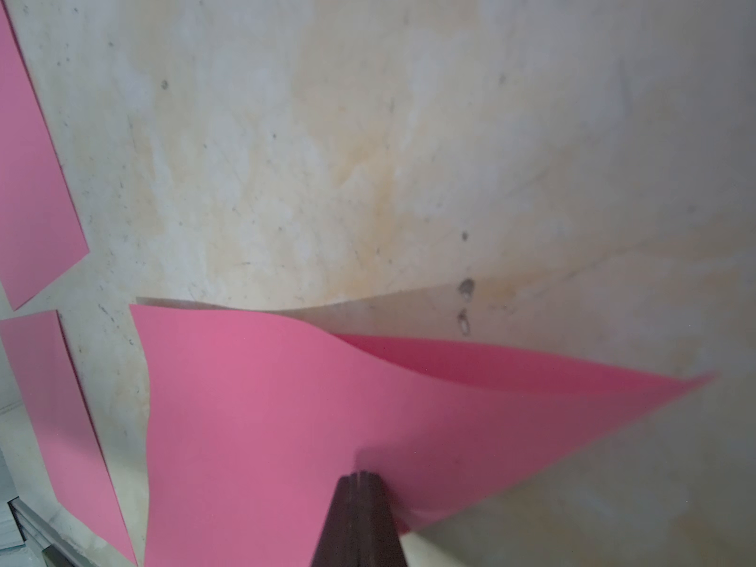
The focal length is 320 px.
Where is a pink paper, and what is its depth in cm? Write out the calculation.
Position in the image: (32, 333)
Endpoints: (25, 316), (96, 534)
Apparent span = sqrt((96 - 25)^2 + (534 - 316)^2) = 229 px
Actual span: about 16.5 cm
Depth = focal length * actual span / apparent span = 320 * 16.5 / 229 = 23.1 cm
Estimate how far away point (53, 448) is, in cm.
25.4
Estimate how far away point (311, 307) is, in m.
0.086
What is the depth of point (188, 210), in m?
0.105
